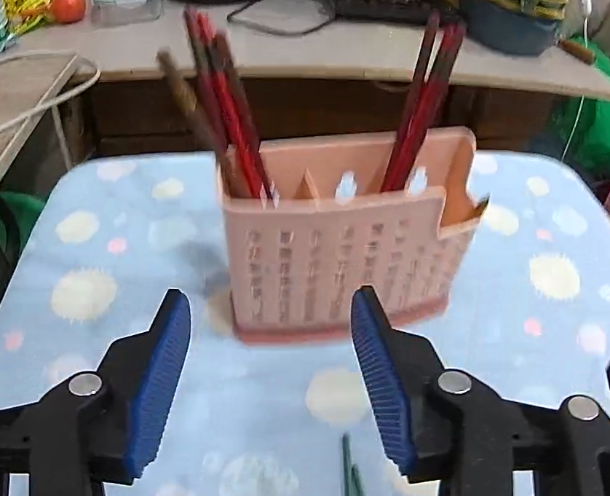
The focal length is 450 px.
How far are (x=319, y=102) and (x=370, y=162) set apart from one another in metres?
0.508

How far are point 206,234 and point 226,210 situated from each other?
0.614 feet

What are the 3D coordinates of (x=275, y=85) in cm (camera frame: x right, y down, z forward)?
(-5.0, -28.2, 74.3)

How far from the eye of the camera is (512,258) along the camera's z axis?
0.429 metres

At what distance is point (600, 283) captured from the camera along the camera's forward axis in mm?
406

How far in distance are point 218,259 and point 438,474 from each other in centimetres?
35.6

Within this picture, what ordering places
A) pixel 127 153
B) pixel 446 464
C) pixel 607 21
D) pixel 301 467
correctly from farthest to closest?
pixel 607 21, pixel 127 153, pixel 301 467, pixel 446 464

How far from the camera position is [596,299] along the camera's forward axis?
15.40 inches

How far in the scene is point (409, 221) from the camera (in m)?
0.280

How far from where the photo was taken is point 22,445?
2.54 inches

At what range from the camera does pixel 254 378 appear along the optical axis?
332 mm

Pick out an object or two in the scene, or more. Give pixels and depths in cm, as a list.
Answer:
- pink utensil holder (344,246): 28.4 cm
- table (544,291): 39.8 cm

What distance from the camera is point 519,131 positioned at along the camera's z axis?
0.914 m

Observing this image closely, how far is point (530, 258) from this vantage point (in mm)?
429

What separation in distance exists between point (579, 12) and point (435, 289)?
90.2 cm

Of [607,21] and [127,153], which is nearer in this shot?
[127,153]

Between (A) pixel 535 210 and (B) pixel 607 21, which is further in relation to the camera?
(B) pixel 607 21

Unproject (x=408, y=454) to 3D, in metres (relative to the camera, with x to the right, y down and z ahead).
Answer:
(0.018, 0.036, 0.071)
